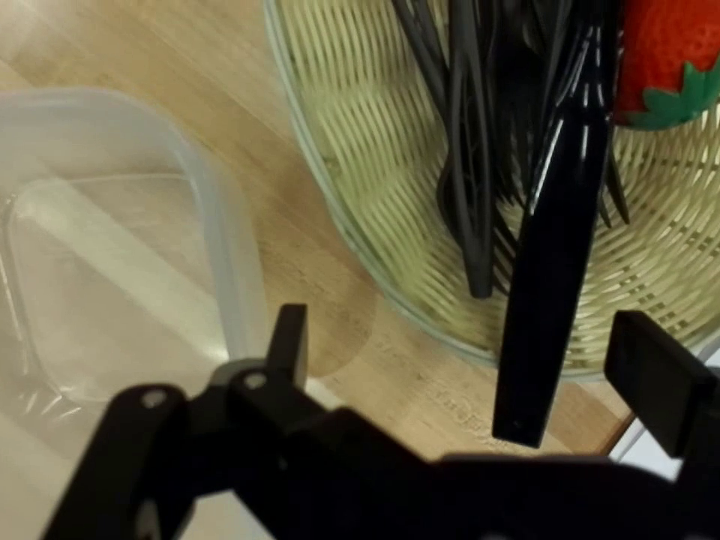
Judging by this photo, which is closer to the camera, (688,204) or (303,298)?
(688,204)

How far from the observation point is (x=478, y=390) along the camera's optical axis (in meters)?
0.252

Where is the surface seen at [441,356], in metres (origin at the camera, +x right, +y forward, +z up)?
(0.037, 0.250, -0.039)

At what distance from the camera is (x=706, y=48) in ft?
0.516

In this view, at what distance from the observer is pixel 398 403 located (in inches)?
10.20

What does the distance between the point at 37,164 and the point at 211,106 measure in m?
0.088

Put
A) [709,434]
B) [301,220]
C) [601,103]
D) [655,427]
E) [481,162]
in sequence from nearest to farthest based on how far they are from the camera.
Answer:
1. [709,434]
2. [655,427]
3. [601,103]
4. [481,162]
5. [301,220]

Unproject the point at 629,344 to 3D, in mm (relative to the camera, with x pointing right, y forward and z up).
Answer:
(73, 148, -20)

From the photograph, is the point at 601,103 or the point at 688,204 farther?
the point at 688,204

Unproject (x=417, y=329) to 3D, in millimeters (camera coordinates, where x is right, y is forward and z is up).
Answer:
(26, 248, -27)

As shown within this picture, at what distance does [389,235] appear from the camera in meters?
0.196

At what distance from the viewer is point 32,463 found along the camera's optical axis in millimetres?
298

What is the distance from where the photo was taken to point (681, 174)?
0.660 ft

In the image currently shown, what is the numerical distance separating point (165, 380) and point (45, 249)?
8.4cm

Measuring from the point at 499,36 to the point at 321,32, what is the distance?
61 millimetres

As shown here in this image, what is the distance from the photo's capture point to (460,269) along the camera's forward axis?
0.207 m

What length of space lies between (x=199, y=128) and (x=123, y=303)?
0.093m

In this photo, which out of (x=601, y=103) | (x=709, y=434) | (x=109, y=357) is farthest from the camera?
(x=109, y=357)

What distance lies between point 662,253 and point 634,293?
1.8 centimetres

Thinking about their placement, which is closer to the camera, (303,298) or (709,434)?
(709,434)

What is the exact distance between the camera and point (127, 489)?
8.3 centimetres

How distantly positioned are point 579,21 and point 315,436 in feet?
0.461

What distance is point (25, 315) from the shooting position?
273 mm
